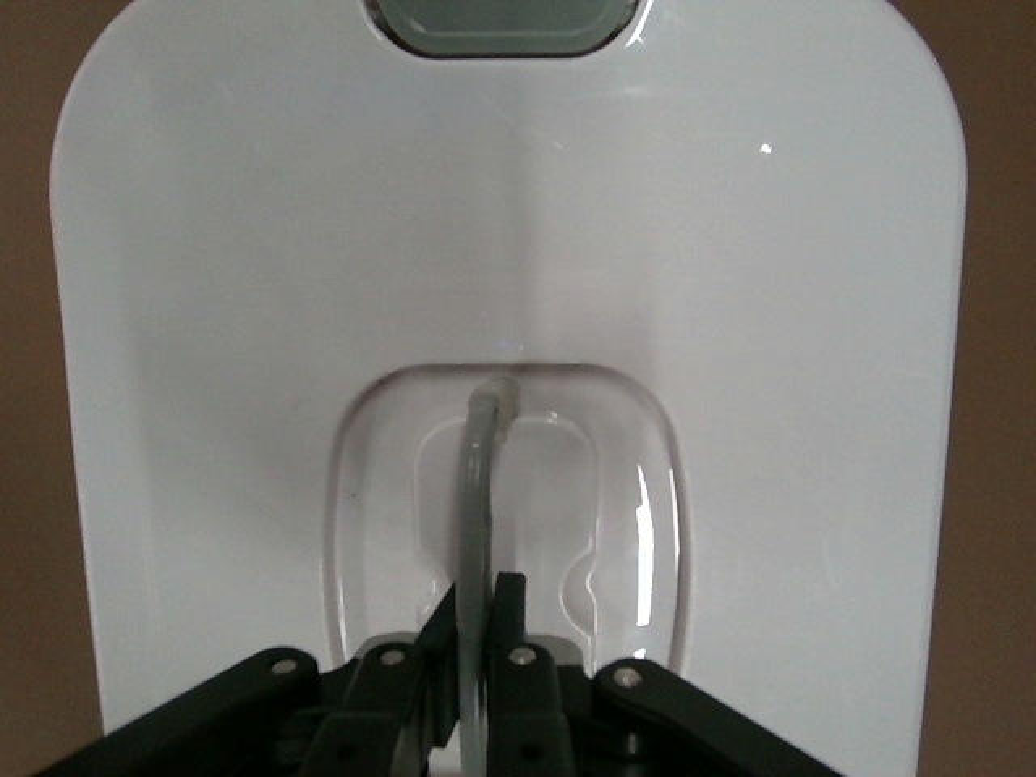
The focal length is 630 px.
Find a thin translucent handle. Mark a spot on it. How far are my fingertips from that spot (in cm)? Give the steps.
Where the fingertips would meet: pixel (483, 632), depth ~ 16.4 cm
Thin translucent handle: pixel (478, 486), depth ~ 15.4 cm
Forward = object depth - fingertip depth = 15.4 - 16.4 = -1.0 cm
Right of the fingertips ~ -0.1 cm
Down from the fingertips ~ -4.0 cm
Straight-line distance = sqrt(forward**2 + right**2 + down**2) = sqrt((-1.0)**2 + (-0.1)**2 + (-4.0)**2) = 4.1 cm
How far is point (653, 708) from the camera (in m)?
0.101
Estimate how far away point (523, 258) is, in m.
0.163
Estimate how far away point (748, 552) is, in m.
0.175
